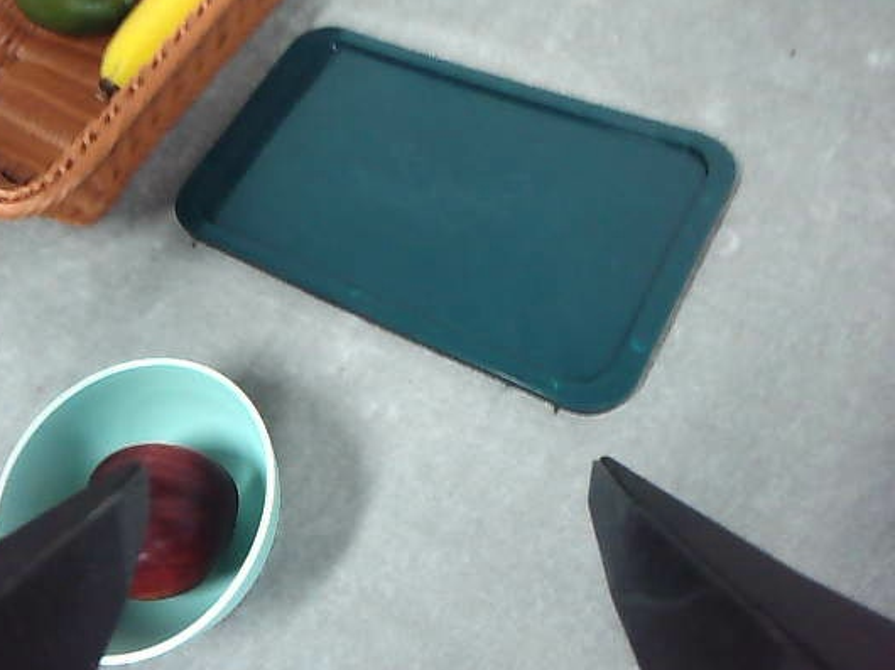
Along where the gripper points, the separation between its tips and the teal bowl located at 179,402 is 21.3 centimeters.
The side-to-side move that centers the gripper on the apple located at 191,490 is 7.3 centimeters left.
Depth-wise, along the approach, the apple located at 191,490 lies in front of the fingers by 15.8 centimeters.
Judging by eye, the dark teal tray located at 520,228 is 38.5 centimeters from the camera.
